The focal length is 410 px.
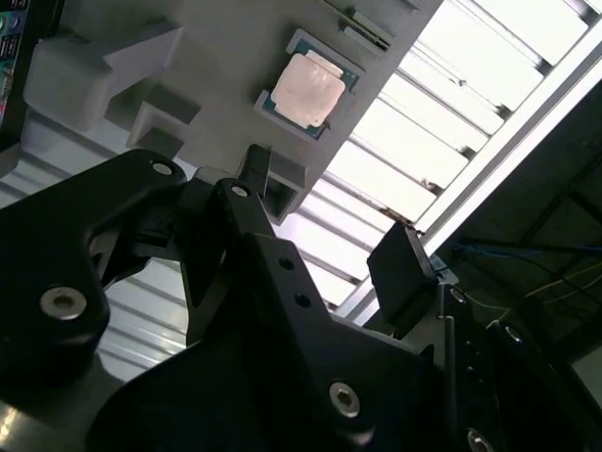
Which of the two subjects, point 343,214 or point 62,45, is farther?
point 343,214

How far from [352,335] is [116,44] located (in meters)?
0.186

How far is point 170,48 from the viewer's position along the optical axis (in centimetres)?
27.7

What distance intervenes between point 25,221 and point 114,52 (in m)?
0.145

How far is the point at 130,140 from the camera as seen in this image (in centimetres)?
28.0

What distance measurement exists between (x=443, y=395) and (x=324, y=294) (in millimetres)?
333

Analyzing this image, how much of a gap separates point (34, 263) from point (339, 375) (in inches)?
2.04

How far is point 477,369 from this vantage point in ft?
0.284

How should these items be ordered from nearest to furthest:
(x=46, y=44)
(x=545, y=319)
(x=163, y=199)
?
1. (x=163, y=199)
2. (x=46, y=44)
3. (x=545, y=319)

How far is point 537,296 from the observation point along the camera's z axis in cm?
145.7

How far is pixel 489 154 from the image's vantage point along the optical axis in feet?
1.075

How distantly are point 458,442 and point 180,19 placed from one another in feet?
0.965

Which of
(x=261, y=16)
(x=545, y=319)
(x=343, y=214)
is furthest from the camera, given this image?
(x=545, y=319)

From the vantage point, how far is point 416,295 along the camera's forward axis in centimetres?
12.4

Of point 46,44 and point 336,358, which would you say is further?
point 46,44

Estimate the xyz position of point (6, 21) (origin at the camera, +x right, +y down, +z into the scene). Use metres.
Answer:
(-0.183, -0.127, 0.249)

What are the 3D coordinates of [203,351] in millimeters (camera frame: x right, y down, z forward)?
(-17, 22, 70)

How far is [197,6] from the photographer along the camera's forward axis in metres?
0.269

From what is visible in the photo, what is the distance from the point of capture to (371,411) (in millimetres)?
63

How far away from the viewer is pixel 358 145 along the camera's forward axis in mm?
326

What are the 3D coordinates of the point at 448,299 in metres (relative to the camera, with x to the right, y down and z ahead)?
(0.041, 0.021, 0.114)

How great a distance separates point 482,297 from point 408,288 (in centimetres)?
148.8

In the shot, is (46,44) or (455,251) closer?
(46,44)
